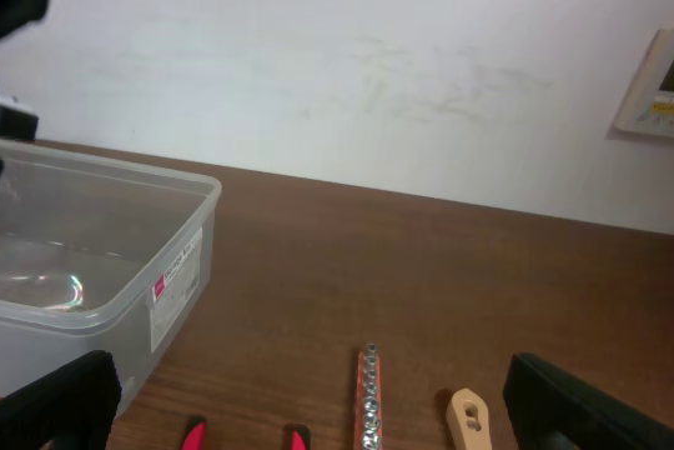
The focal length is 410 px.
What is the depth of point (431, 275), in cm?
44.1
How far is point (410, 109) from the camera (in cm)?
56.5
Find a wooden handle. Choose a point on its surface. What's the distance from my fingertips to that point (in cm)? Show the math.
Where the fingertips would meet: at (310, 372), depth ≈ 9.5 cm
Wooden handle: at (468, 413), depth ≈ 28.2 cm
Ahead = object depth - fingertip depth = 28.2 - 9.5 = 18.7 cm
Right of the fingertips ≈ 11.1 cm
Down from the fingertips ≈ 9.8 cm
Straight-line distance = √(ahead² + right² + down²) = √(18.7² + 11.1² + 9.8²) = 23.9 cm
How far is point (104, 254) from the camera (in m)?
0.405
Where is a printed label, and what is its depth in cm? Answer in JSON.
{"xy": [174, 286], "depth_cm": 28.0}
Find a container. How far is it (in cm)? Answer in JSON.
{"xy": [80, 280], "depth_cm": 36.8}
